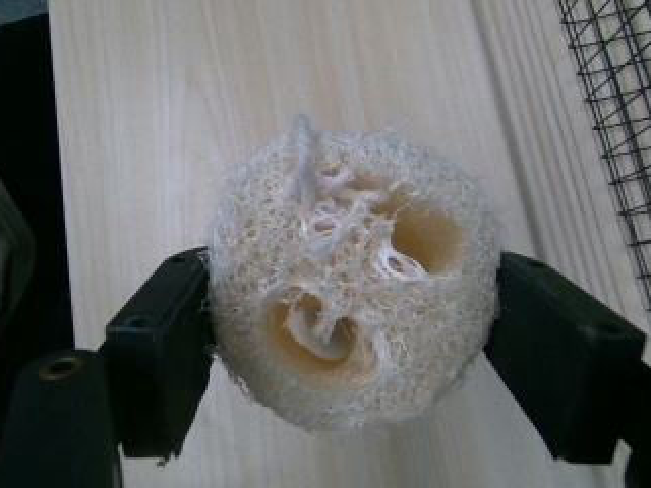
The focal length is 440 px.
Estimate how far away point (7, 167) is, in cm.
31.8
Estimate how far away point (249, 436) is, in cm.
18.7
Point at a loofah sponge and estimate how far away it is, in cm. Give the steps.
Pixel: (352, 249)
Opposite edges: (325, 430), (377, 136)
Size in the image = sqrt((377 - 325)^2 + (430 - 136)^2) = 299 px
Real size ≈ 5.0 cm
Distance from the camera = focal length * real size / size in the image = 440 * 5.0 / 299 = 7.4 cm
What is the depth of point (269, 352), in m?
0.07
